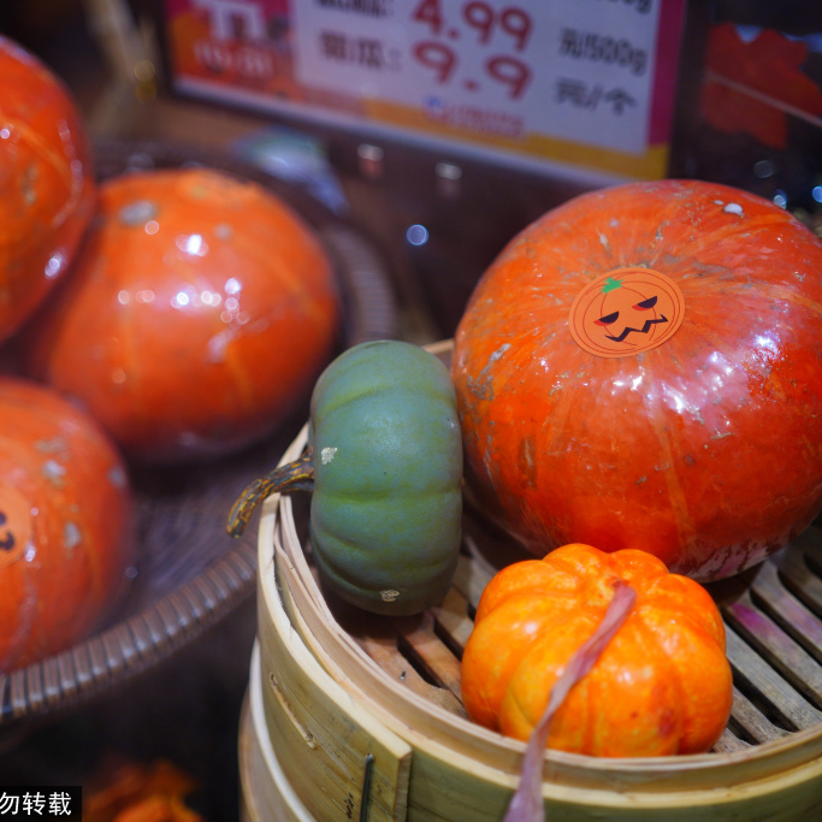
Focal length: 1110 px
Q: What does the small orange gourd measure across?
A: approximately 3.3 inches
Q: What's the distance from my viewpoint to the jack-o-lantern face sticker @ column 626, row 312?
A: approximately 16.0 inches
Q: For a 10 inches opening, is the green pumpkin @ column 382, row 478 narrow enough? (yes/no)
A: yes
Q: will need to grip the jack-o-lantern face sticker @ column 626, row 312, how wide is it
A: approximately 1.7 inches
